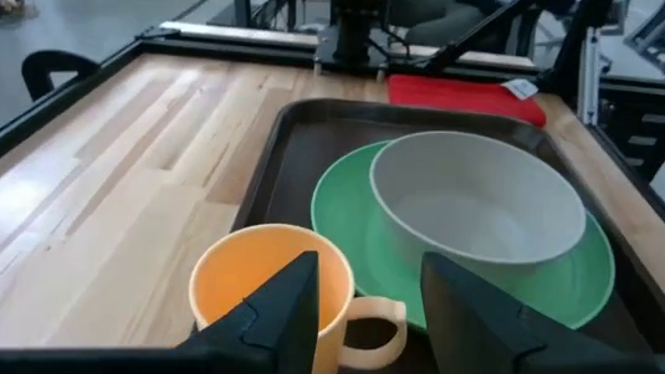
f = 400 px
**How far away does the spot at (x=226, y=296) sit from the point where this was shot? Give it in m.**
0.241 meters

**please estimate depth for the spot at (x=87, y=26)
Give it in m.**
3.396 meters

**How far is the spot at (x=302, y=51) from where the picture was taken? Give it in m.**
0.731 meters

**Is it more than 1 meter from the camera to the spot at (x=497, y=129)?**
nope

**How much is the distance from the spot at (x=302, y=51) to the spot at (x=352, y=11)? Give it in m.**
0.124 meters

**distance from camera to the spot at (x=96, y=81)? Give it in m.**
0.591 meters

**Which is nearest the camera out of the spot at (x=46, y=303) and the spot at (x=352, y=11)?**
the spot at (x=46, y=303)

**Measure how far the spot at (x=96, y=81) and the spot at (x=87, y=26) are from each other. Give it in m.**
3.477 meters

